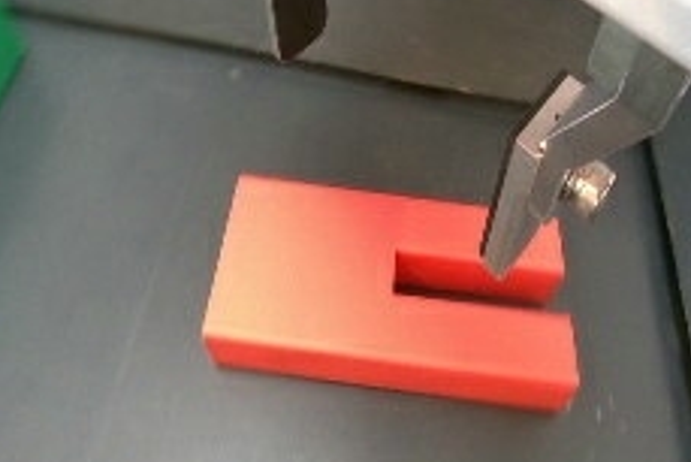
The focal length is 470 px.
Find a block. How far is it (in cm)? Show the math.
Position in the image: (312, 279)
Edge pixels: (218, 268), (564, 316)
Apparent size = sqrt((564 - 218)^2 + (316 - 268)^2) = 349 px
Actual size ≈ 14.7 cm
Depth = focal length * actual size / apparent size = 470 * 14.7 / 349 = 19.8 cm
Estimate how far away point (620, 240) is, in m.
0.245
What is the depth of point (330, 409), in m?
0.200
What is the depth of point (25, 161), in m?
0.251
